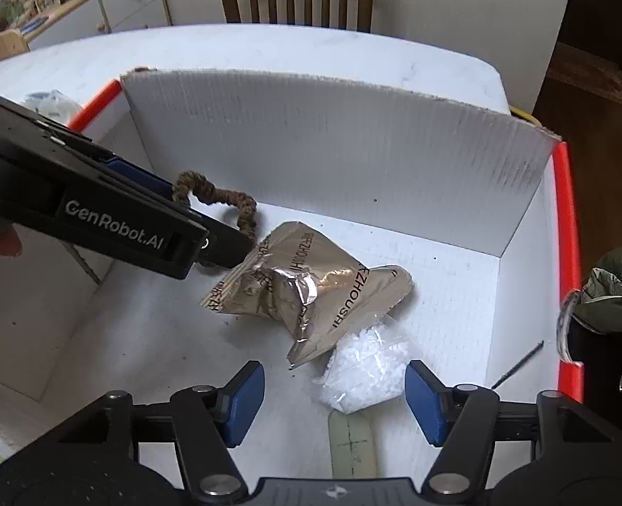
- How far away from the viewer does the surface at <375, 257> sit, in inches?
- 10.1 in from the camera.
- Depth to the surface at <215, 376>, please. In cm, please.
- About 21.7 cm.
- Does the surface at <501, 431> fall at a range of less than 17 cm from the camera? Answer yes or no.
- yes
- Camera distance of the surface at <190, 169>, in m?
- The camera is 0.284 m from the surface at <190, 169>.
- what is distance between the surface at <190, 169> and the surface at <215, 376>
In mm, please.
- It's about 155 mm.
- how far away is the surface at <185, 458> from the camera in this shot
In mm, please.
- 62 mm or so.
